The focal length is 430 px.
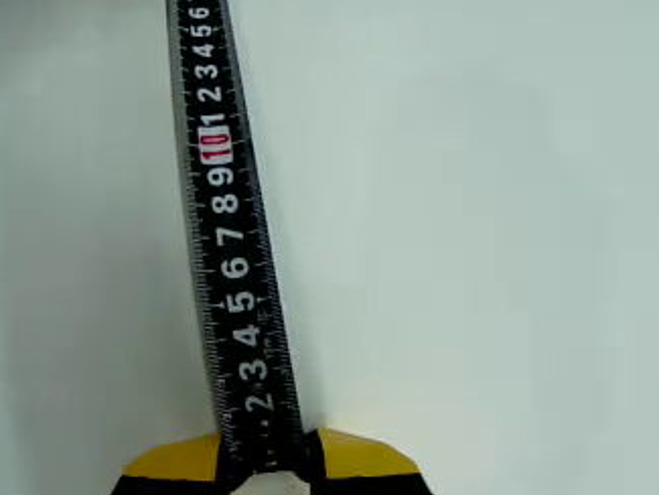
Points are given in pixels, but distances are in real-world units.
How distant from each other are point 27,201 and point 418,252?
145mm

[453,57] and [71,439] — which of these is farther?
[453,57]

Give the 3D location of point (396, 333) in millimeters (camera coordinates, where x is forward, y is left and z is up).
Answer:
(135, -22, -27)

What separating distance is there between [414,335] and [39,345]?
0.130 m

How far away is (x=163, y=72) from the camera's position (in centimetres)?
14.6

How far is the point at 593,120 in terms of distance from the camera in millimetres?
156

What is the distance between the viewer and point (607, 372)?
0.452 feet

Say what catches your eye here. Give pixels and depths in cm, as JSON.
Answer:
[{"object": "blade", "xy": [224, 197], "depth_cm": 12.2}]

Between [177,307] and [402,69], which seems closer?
[177,307]

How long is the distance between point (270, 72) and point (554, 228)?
0.396ft

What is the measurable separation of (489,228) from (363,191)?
0.046 m

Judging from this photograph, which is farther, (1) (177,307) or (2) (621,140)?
(2) (621,140)

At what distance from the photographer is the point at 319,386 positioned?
13.0 cm

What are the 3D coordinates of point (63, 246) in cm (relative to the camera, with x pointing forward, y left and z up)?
(13.2, 9.4, 0.0)

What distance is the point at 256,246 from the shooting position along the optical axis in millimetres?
121

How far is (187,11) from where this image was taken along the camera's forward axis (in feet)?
0.440

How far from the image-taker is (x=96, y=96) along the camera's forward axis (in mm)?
143

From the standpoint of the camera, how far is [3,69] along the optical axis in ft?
0.468
